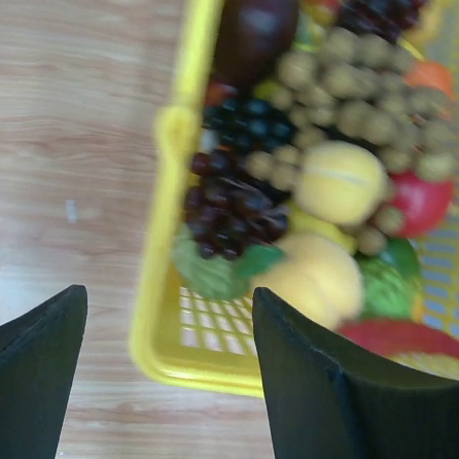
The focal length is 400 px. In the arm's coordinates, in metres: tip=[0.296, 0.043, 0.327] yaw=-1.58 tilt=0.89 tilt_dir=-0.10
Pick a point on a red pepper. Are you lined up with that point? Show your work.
Red pepper: pixel (388, 339)
Going straight down, the gripper lands at: (157, 281)
Offset right in the image ≈ 0.170 m
Offset up in the image ≈ -0.046 m
Image right, in the arm's axes = (cos(yaw), sin(yaw)) = (cos(-1.58), sin(-1.58)) = (-0.009, -1.000)
Image up, in the arm's axes = (-sin(yaw), cos(yaw)) = (1.000, -0.009)
Move = offset right * image right + offset up * image up = 0.170 * (-0.009, -1.000) + (-0.046) * (1.000, -0.009) = (-0.048, -0.170) m
Goal = tip + move = (0.296, 0.043) + (-0.048, -0.170) = (0.248, -0.127) m
Length of the move = sqrt((-0.048)^2 + (-0.170)^2) = 0.177 m
Lined up (within 0.02 m)? 0.177 >= 0.02, so no
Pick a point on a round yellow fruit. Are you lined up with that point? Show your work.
Round yellow fruit: pixel (343, 180)
Going straight down, the gripper lands at: (157, 281)
Offset right in the image ≈ 0.133 m
Offset up in the image ≈ 0.068 m
Image right, in the arm's axes = (cos(yaw), sin(yaw)) = (cos(-1.58), sin(-1.58)) = (-0.009, -1.000)
Image up, in the arm's axes = (-sin(yaw), cos(yaw)) = (1.000, -0.009)
Move = offset right * image right + offset up * image up = 0.133 * (-0.009, -1.000) + 0.068 * (1.000, -0.009) = (0.067, -0.134) m
Goal = tip + move = (0.296, 0.043) + (0.067, -0.134) = (0.363, -0.091) m
Length of the move = sqrt(0.067^2 + (-0.134)^2) = 0.150 m
Lined up (within 0.02 m)? 0.150 >= 0.02, so no
